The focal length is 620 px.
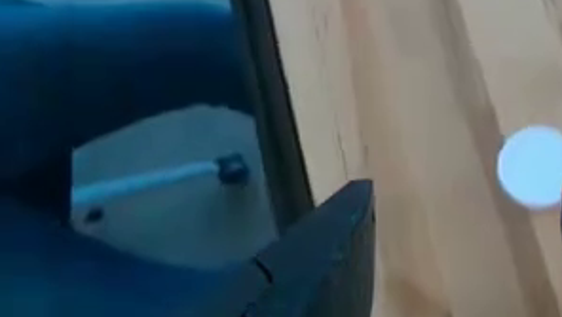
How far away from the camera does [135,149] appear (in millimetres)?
1423

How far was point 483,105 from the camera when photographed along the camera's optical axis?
26.9 centimetres

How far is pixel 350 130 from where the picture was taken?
300 mm

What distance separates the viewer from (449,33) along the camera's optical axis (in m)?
0.280

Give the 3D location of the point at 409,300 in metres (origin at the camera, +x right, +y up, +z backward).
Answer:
(0.058, -0.064, -0.277)

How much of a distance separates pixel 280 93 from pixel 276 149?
2.9 centimetres

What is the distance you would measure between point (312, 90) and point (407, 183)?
0.229 feet

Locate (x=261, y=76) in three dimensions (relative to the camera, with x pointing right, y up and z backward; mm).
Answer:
(-9, 43, -330)

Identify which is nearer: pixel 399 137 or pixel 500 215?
pixel 500 215

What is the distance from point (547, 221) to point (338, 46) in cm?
13.3

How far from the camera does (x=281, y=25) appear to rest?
1.072 feet

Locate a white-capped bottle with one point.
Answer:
(536, 166)

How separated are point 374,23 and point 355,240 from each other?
0.231m

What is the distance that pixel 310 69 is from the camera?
0.315 metres

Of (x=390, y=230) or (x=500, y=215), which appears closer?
(x=500, y=215)

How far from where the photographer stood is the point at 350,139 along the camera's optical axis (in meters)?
0.299

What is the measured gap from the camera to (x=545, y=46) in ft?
0.843
